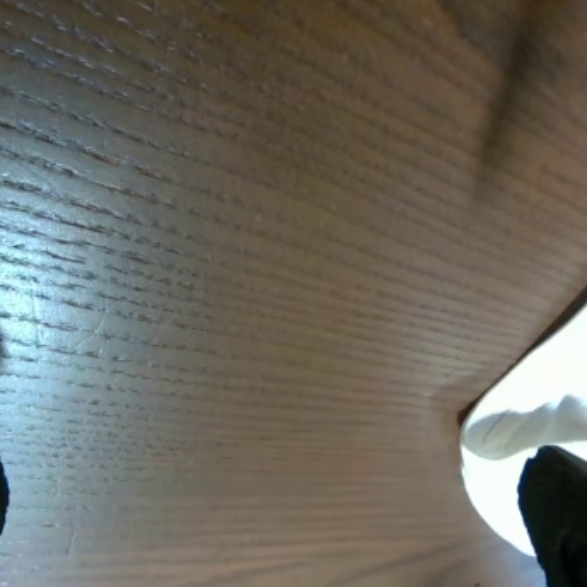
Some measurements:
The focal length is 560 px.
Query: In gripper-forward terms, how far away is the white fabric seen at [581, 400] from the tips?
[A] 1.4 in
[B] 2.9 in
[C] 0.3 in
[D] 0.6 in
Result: B
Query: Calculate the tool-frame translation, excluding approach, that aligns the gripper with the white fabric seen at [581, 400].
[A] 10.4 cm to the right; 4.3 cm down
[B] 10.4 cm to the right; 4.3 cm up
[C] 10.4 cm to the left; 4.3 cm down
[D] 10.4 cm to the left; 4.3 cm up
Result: A
